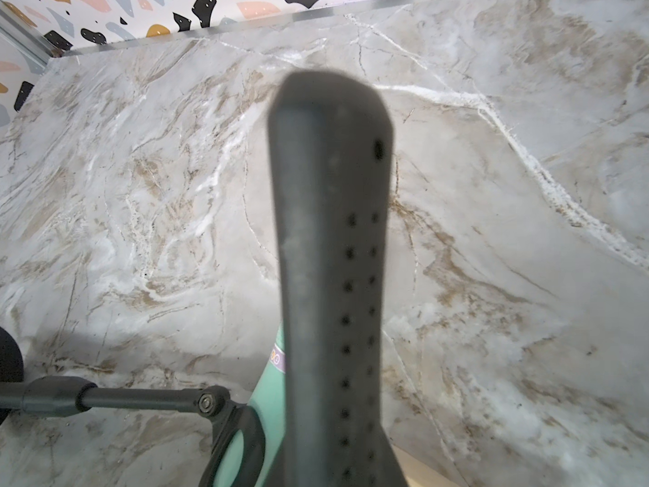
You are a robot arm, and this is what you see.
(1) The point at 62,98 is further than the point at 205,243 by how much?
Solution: Taking the point at 205,243 as the reference, the point at 62,98 is farther away by 20.8 cm.
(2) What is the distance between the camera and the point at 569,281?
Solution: From the lens, the point at 569,281 is about 17.0 cm away.
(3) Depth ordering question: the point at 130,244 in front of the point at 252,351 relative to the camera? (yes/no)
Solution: no
